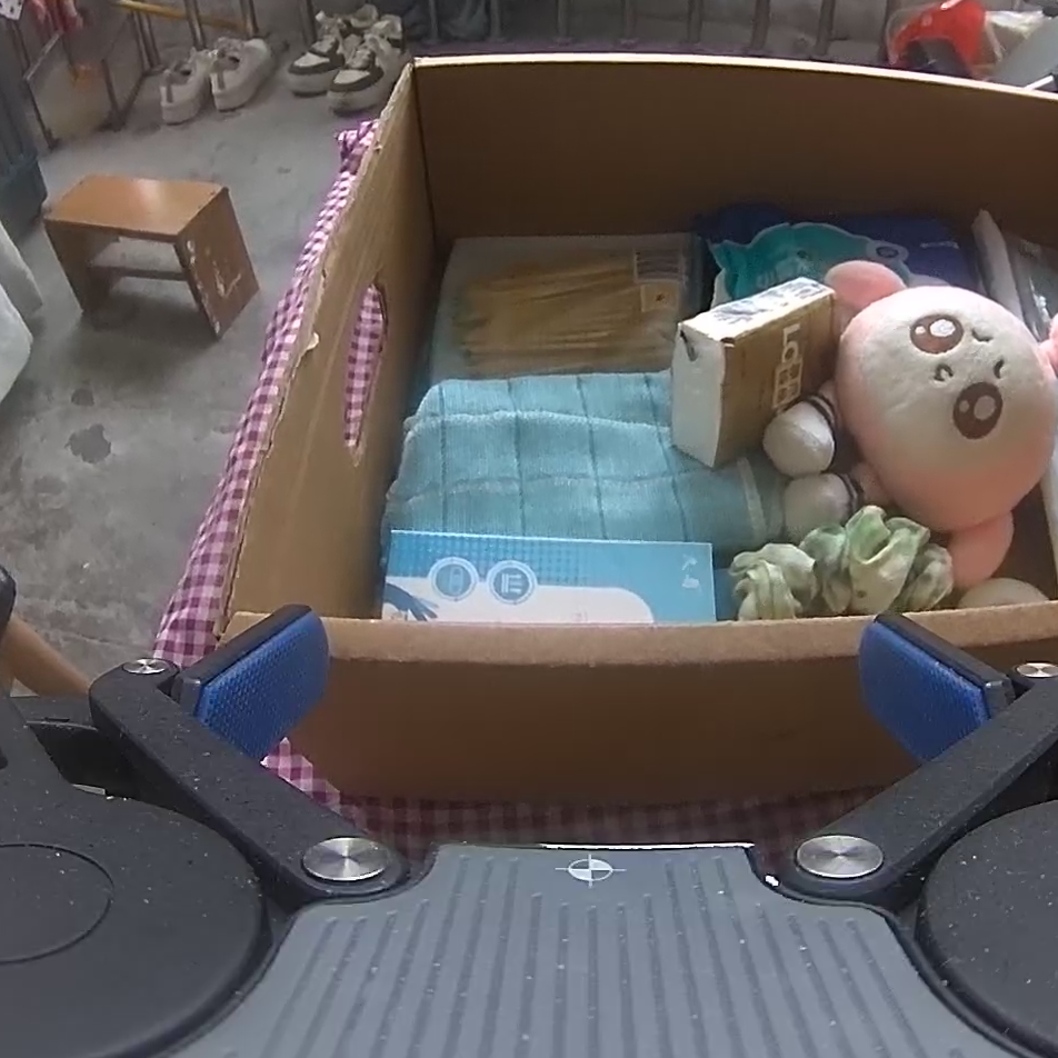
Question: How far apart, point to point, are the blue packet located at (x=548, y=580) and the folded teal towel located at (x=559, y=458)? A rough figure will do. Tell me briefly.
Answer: Somewhere around 5 cm.

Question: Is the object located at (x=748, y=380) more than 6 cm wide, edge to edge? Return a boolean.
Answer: False

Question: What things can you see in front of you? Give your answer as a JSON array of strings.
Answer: ["open cardboard box", "pink plush toy", "folded blue towel", "small brown and white box", "blue and white box", "green scrunchie", "pack of thin wooden sticks", "teal and blue packet", "checked cloth", "wooden stool", "shoes"]

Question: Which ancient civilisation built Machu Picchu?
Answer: The Inca

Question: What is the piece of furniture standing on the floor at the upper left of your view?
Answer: A small wooden stool

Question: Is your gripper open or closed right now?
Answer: It's open

